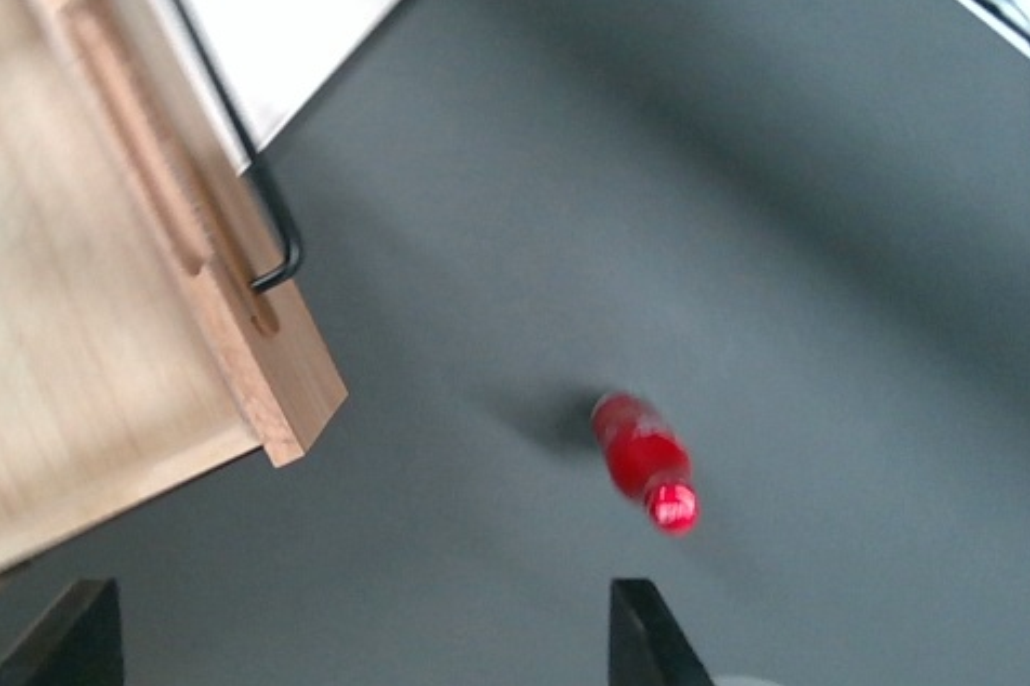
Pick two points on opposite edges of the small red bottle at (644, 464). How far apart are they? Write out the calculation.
Real size ≈ 5.1 cm
Edges: (617, 486), (679, 438)
Size in pixels = √((679 - 617)² + (486 - 438)²) = 78 px
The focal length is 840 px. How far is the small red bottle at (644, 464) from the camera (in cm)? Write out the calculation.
Depth = focal length × real size / size in pixels = 840 × 5.1 / 78 = 54.9 cm
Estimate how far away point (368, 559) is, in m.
0.689
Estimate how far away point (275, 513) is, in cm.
69.1
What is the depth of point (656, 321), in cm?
64.3
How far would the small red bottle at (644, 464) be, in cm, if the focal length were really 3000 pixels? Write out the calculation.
Depth = focal length × real size / size in pixels = 3000 × 5.1 / 78 = 196.2 cm
